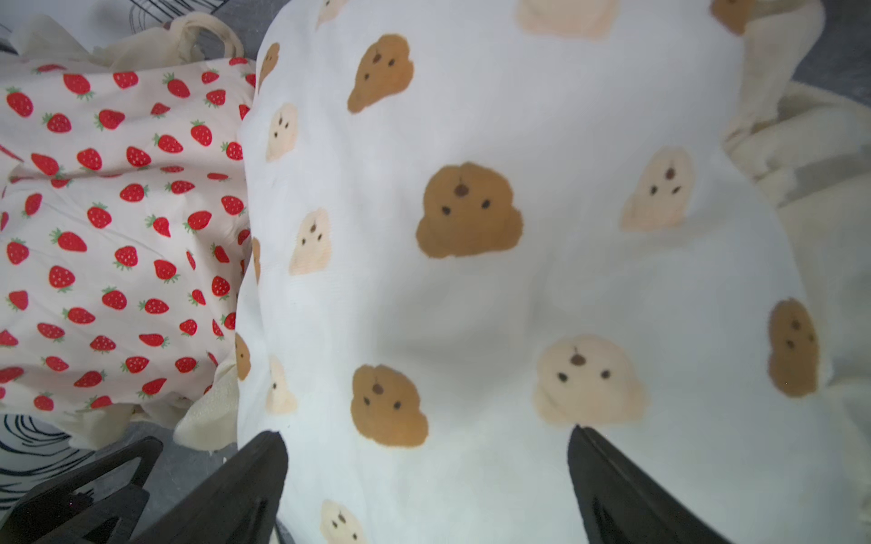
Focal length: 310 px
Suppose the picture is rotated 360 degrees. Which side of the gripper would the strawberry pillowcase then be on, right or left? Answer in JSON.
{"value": "left"}
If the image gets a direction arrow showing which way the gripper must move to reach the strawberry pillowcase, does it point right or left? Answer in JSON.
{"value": "left"}
